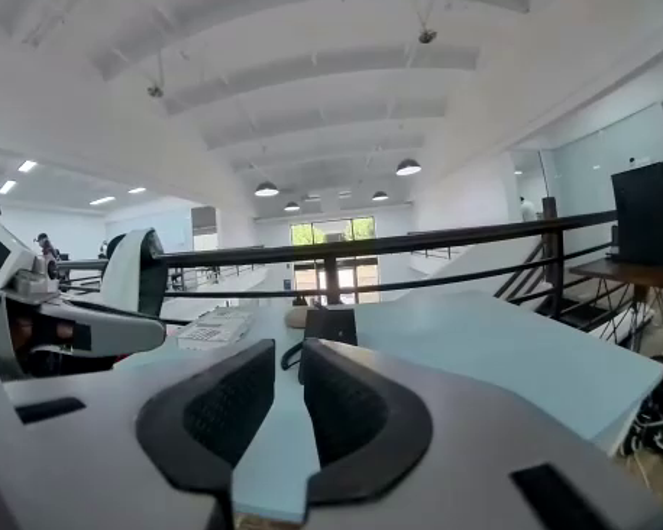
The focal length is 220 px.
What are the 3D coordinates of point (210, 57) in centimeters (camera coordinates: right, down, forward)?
(-157.0, -291.0, 192.9)

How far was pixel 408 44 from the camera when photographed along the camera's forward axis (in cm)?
235.3

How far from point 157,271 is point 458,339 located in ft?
3.85

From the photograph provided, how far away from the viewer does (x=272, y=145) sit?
4608 mm

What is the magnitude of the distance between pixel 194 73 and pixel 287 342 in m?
3.86

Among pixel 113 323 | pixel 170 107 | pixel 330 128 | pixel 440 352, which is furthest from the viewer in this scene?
pixel 330 128

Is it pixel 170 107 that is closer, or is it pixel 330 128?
pixel 170 107

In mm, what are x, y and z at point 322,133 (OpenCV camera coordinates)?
(-123, -2988, 4497)

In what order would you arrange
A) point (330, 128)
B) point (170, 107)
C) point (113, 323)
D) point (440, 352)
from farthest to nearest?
point (330, 128), point (170, 107), point (440, 352), point (113, 323)

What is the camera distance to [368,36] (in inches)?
86.17

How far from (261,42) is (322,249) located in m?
3.18

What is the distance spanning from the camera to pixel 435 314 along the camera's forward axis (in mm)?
778

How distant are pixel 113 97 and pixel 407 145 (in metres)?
6.53

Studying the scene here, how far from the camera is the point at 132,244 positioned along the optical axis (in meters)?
0.78

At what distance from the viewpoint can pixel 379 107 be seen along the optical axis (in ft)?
12.73

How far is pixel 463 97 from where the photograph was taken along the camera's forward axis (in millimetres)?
3354

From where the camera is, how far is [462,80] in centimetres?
304.9

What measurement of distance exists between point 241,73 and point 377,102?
8.733 feet

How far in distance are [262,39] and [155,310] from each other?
135.35 inches

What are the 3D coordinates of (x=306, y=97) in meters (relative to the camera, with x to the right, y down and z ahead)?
(-0.352, -3.080, 3.345)

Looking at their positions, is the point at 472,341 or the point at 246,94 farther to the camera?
the point at 246,94

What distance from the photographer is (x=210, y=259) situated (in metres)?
1.00

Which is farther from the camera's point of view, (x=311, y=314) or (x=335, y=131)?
(x=335, y=131)
